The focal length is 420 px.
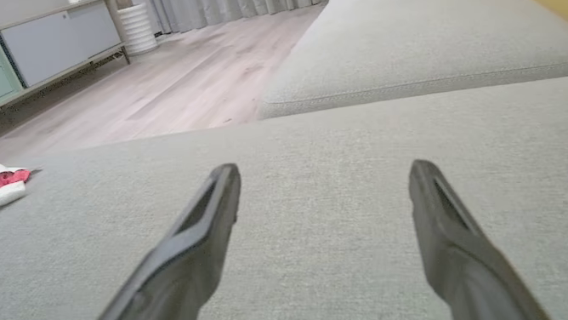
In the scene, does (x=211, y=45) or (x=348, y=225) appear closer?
(x=348, y=225)

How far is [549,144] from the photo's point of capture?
30.1 centimetres

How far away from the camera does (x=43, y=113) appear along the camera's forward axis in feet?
8.07

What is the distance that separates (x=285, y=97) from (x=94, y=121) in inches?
66.27

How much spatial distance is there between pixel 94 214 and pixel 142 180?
0.06 metres

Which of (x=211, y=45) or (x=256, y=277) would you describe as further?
(x=211, y=45)

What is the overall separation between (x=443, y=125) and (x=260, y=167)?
0.17 meters

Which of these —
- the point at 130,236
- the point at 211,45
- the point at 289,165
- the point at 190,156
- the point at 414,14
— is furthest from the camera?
the point at 211,45

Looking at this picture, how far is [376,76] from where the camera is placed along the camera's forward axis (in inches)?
25.15

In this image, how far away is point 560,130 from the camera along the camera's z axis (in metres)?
0.32

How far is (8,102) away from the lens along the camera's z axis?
2.28 meters

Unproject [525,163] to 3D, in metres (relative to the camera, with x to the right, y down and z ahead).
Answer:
(0.173, 0.003, 0.287)

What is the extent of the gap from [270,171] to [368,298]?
16.4 centimetres

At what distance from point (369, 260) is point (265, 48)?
2474mm

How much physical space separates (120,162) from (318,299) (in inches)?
13.19

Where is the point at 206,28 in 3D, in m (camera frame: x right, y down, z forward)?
(-0.719, -1.224, 3.911)

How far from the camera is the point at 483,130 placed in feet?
1.12

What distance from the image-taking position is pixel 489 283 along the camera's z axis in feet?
0.23

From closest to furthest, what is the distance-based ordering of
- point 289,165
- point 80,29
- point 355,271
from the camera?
point 355,271 → point 289,165 → point 80,29

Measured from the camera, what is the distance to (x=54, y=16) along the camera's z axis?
8.435 feet

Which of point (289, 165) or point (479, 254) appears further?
point (289, 165)

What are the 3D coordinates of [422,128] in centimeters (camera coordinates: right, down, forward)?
(12.6, -2.9, 37.2)

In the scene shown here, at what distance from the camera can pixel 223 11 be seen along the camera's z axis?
13.044ft
